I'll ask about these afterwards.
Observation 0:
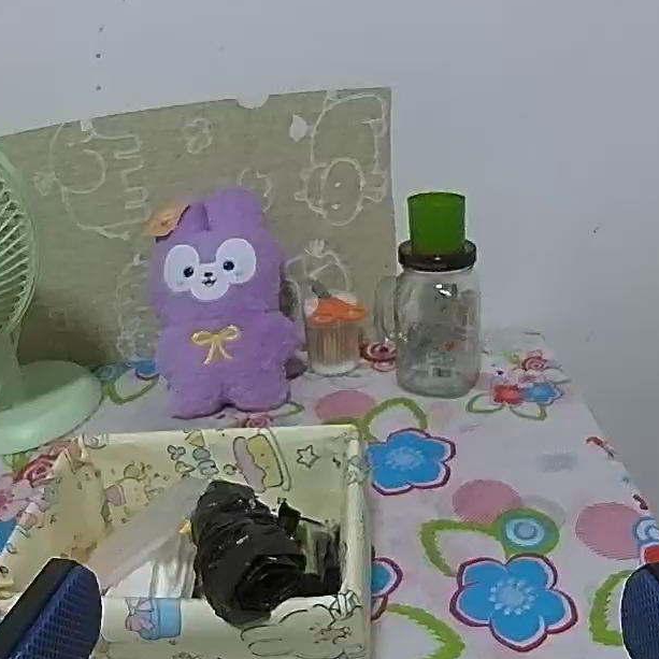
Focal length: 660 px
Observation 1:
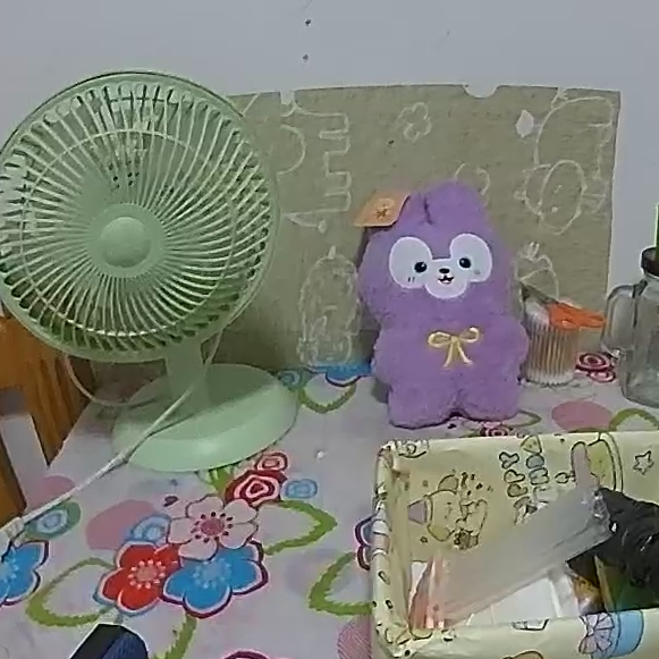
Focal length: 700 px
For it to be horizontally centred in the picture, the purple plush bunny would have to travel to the left.
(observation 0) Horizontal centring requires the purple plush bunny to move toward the right.
